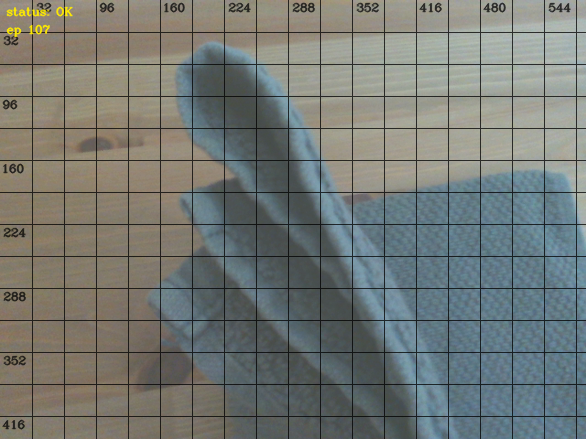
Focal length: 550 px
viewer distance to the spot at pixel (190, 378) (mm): 300
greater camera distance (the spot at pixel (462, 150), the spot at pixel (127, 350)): spot at pixel (462, 150)
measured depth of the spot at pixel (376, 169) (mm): 345
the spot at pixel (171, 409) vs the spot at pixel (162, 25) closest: spot at pixel (171, 409)
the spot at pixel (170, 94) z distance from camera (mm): 340
